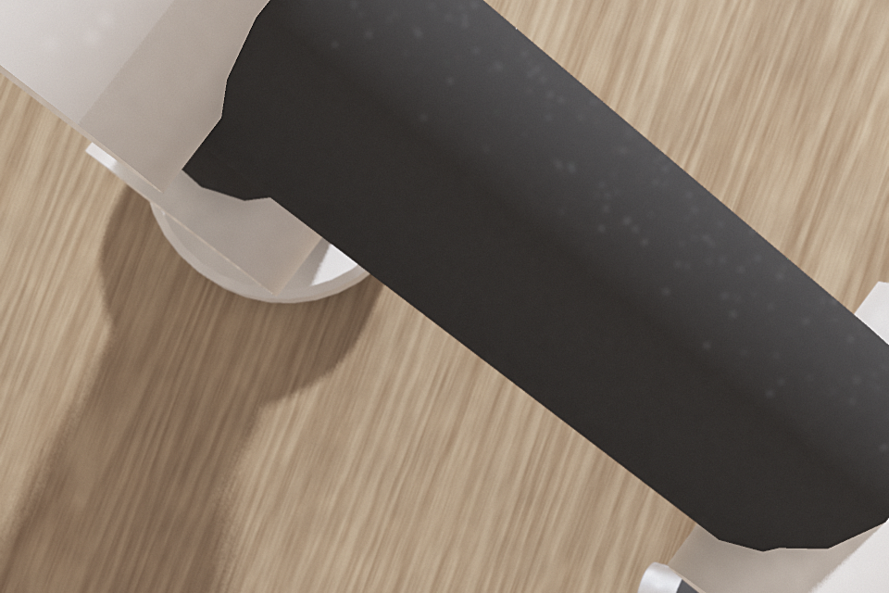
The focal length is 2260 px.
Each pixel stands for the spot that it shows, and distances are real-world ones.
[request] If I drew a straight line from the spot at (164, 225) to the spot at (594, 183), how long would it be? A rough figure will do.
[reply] ~470 mm
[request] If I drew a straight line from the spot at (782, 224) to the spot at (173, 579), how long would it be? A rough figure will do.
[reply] ~319 mm
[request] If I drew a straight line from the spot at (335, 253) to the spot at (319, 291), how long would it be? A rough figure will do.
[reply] ~18 mm
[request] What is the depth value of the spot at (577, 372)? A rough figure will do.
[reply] ~570 mm
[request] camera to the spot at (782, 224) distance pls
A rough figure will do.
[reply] ~1028 mm
